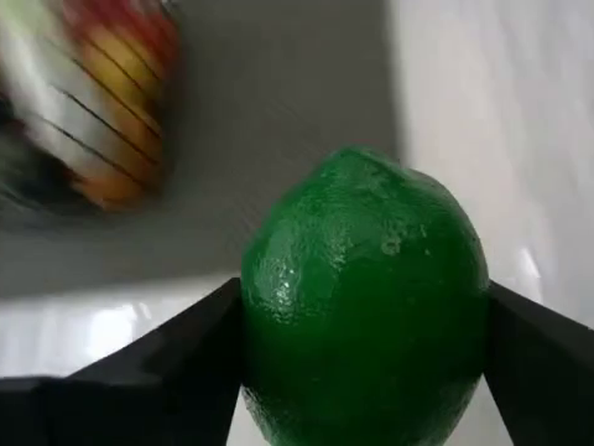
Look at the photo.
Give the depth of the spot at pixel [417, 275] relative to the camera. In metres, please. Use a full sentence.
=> From the lens, the spot at pixel [417, 275] is about 0.073 metres away.
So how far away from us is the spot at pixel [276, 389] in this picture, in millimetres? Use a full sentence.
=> The spot at pixel [276, 389] is at a depth of 82 millimetres.
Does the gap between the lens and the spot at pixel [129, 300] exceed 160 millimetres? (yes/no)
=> yes
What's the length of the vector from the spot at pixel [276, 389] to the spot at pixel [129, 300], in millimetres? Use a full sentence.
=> The spot at pixel [276, 389] and the spot at pixel [129, 300] sit about 259 millimetres from each other.
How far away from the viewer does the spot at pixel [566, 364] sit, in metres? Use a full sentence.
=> The estimated depth of the spot at pixel [566, 364] from the camera is 0.064 metres.
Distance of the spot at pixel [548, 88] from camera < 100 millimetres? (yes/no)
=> no
